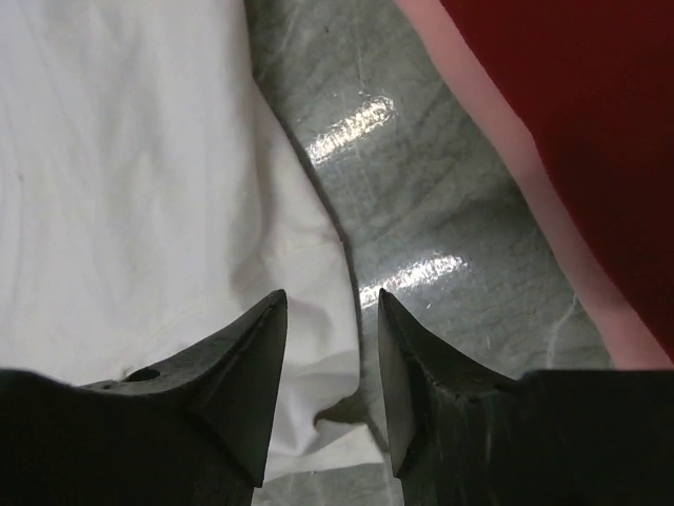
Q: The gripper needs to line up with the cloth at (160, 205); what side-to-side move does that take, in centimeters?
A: 10.2 to the left
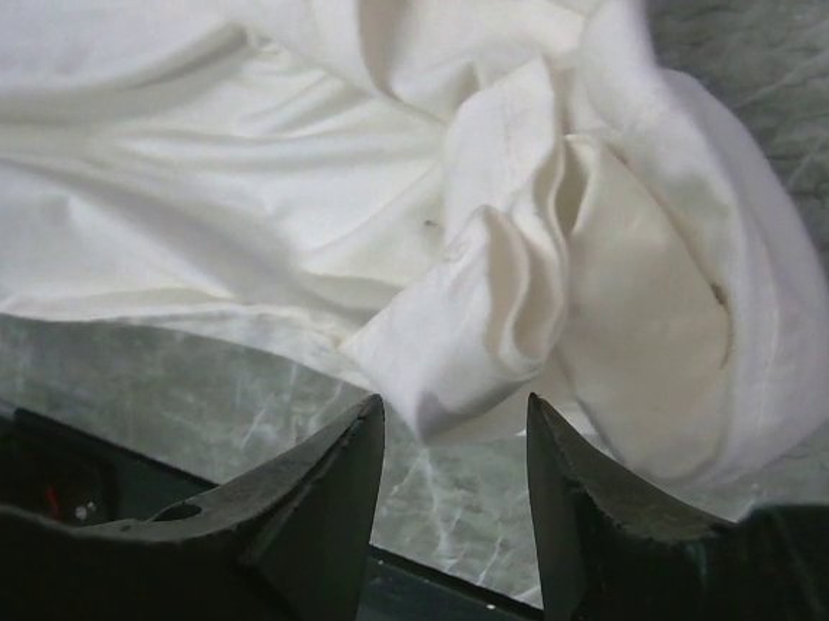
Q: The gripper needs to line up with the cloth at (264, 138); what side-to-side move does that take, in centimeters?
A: 9.3 to the left
